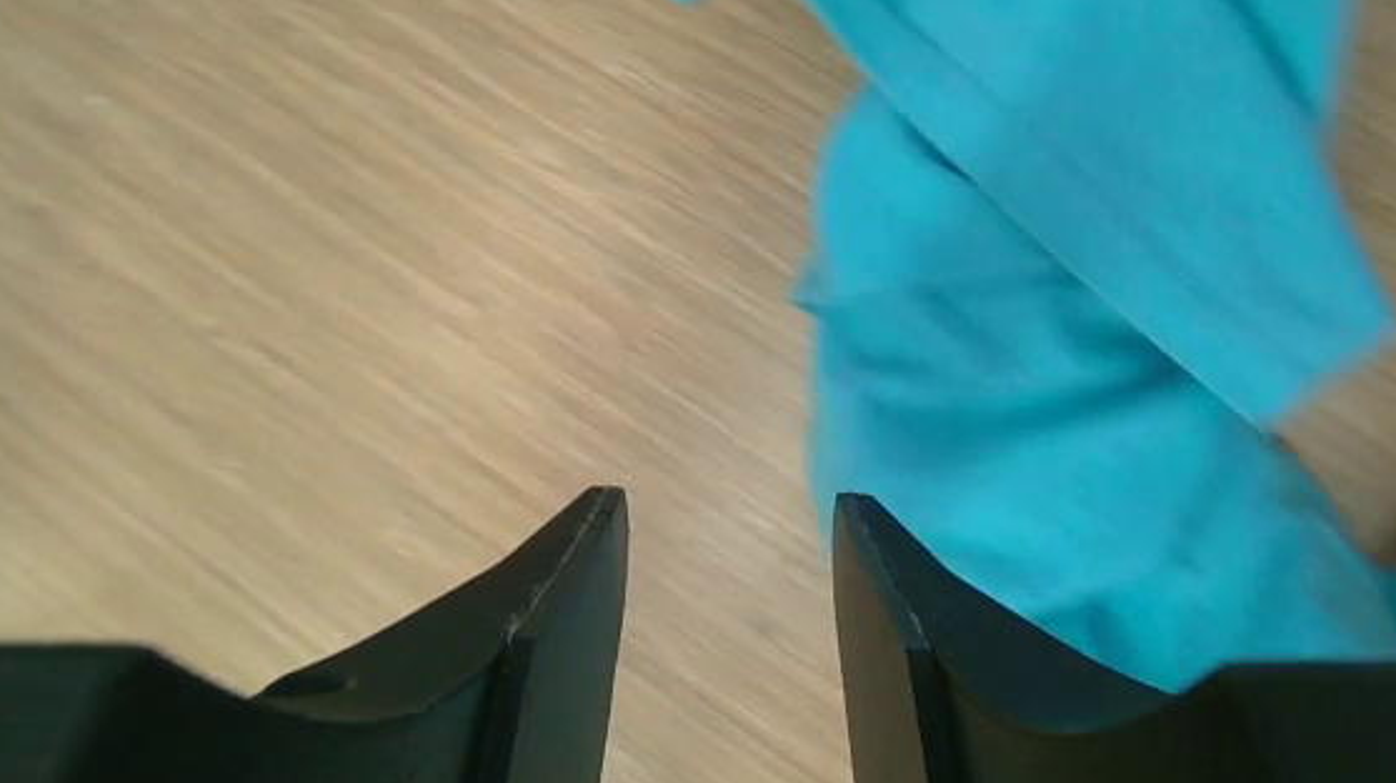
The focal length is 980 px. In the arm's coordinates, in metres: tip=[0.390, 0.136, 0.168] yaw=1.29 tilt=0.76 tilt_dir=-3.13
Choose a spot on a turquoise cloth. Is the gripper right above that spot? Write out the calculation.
Turquoise cloth: pixel (1092, 268)
Where the gripper would land: (847, 397)
Offset right in the picture ≈ 0.058 m
Offset up in the picture ≈ 0.034 m
Picture right, in the arm's axes = (cos(yaw), sin(yaw)) = (cos(1.29), sin(1.29)) = (0.277, 0.961)
Picture up, in the arm's axes = (-sin(yaw), cos(yaw)) = (-0.961, 0.277)
Move = offset right × picture right + offset up × picture up = 0.058 × (0.277, 0.961) + 0.034 × (-0.961, 0.277) = (-0.017, 0.065) m
Target = tip + move = (0.390, 0.136) + (-0.017, 0.065) = (0.373, 0.201) m
Length of the move = √((-0.017)² + 0.065²) = 0.067 m
Lined up (within 0.02 m)? 0.067 ≥ 0.02, so no
